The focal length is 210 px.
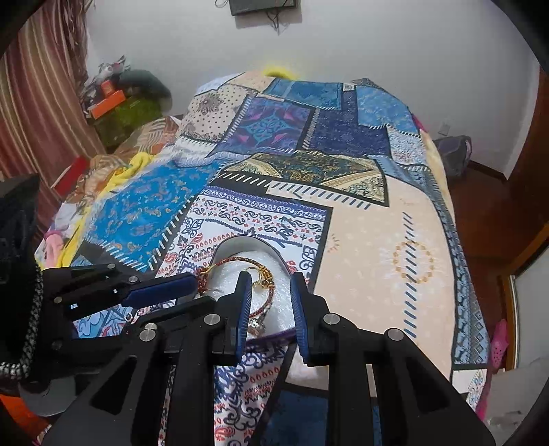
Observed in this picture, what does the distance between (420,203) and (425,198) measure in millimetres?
27

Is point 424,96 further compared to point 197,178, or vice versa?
point 424,96

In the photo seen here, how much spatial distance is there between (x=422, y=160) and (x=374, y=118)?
0.591 ft

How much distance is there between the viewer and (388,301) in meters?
0.166

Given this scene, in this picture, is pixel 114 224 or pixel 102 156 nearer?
pixel 114 224

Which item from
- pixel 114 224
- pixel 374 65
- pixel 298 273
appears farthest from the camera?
pixel 374 65

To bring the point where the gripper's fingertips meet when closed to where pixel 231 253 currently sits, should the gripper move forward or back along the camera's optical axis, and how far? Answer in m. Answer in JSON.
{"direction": "forward", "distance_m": 0.053}

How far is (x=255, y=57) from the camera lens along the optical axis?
1.034 metres

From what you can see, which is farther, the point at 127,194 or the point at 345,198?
the point at 127,194

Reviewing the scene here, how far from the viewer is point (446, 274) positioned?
0.169m

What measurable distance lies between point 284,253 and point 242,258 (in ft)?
0.166

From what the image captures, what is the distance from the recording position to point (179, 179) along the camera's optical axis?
333mm

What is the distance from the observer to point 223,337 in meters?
0.070

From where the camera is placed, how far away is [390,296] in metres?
0.169

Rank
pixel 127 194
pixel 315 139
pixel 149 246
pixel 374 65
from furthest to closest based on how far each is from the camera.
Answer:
pixel 374 65 → pixel 315 139 → pixel 127 194 → pixel 149 246

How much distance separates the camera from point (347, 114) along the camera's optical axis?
0.510 metres

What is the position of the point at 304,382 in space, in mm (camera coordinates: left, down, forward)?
(-29, 120, 129)

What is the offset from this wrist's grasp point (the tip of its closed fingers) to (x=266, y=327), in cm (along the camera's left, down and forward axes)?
(0.2, 3.7, 1.5)

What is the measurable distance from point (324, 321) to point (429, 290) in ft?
0.560

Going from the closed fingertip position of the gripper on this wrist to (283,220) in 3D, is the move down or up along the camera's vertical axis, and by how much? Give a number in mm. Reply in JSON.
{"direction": "up", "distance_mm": 43}

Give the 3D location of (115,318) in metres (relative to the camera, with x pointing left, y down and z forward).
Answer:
(0.170, 0.102, 0.176)

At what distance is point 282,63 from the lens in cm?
103.9

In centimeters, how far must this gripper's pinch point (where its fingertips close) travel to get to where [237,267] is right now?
5.5

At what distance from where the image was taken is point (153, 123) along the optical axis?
36.64 inches

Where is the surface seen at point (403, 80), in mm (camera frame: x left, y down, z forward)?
(-834, -904, 864)

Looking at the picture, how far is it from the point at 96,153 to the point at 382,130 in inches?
77.33

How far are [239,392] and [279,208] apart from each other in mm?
197
